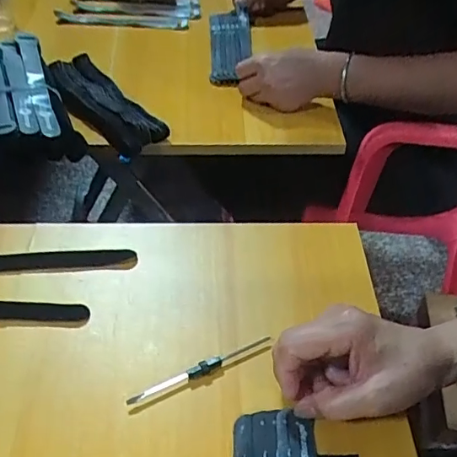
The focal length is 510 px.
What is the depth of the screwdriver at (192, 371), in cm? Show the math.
Edges: (129, 405), (268, 336)
Physical size across the line of sight ≈ 11.4 cm
Size in the image = √((268 - 129)² + (405 - 336)²) = 155 px
Depth = focal length · physical size / size in the image = 510 · 11.4 / 155 = 37.5 cm
